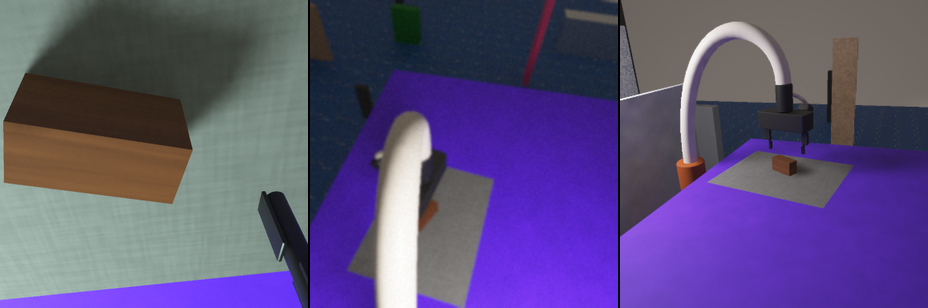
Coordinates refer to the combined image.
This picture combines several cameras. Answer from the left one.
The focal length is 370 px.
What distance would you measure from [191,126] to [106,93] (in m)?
0.05

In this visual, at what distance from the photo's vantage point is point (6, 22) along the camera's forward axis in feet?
0.51

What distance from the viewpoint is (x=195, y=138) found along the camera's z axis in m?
0.20

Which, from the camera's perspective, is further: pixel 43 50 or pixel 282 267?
pixel 282 267

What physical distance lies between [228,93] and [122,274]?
161mm

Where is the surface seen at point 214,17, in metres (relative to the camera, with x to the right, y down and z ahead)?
(0.026, -0.059, 0.161)

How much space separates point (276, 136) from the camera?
0.669 feet

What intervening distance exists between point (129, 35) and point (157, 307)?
22.9 cm

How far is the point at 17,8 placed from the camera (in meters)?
0.15

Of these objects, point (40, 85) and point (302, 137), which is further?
point (302, 137)

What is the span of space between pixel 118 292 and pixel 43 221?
0.10m

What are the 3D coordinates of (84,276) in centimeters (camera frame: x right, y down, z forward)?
(-5.1, 9.0, 27.2)

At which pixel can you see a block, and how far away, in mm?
[95, 140], 147 mm

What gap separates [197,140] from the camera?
20.2 cm

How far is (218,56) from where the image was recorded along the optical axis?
0.17m

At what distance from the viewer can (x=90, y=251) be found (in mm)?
255

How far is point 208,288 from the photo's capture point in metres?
0.29
